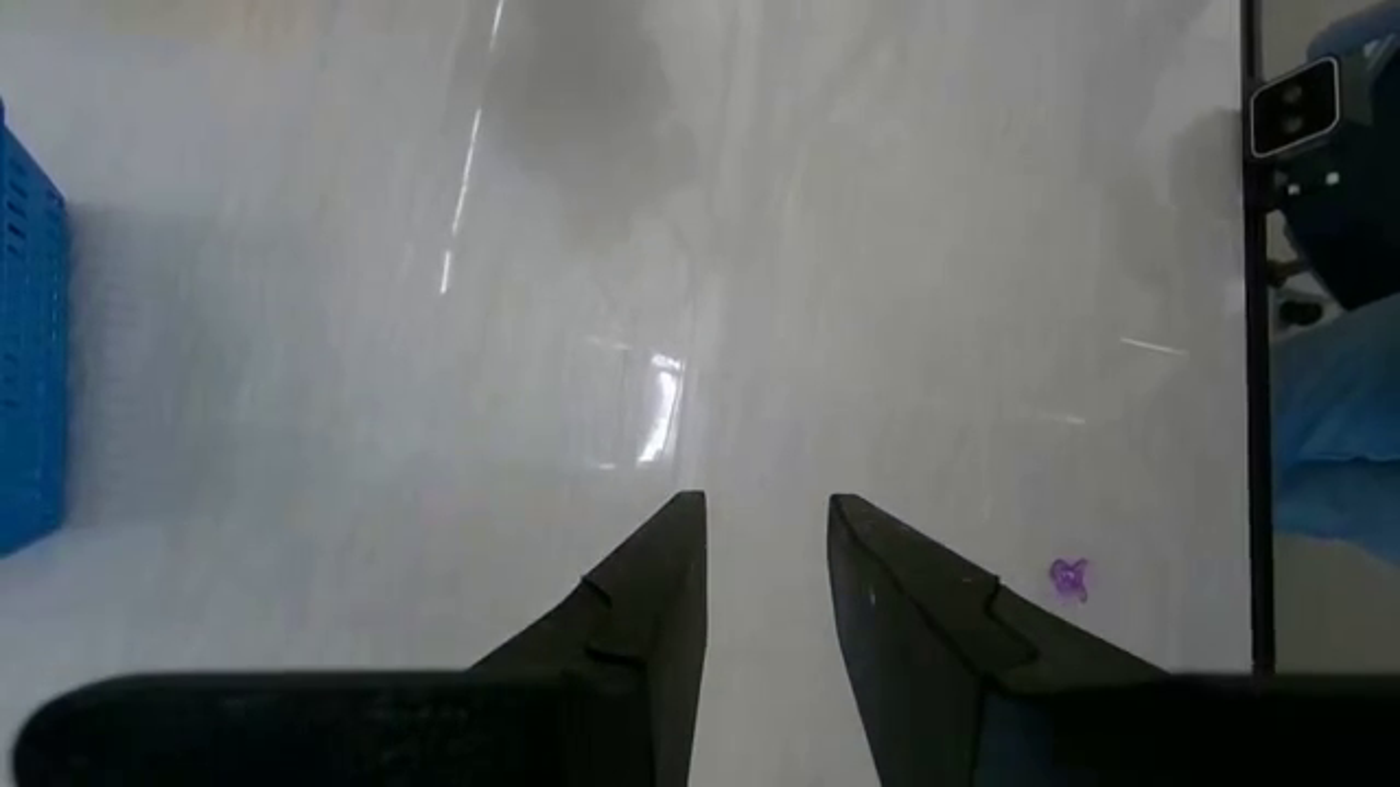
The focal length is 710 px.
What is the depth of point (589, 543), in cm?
29.6
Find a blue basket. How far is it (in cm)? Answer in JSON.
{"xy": [22, 407], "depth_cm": 22.2}
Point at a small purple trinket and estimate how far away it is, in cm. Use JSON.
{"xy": [1066, 571], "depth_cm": 35.0}
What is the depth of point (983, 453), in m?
0.346
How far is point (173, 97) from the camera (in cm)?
27.7
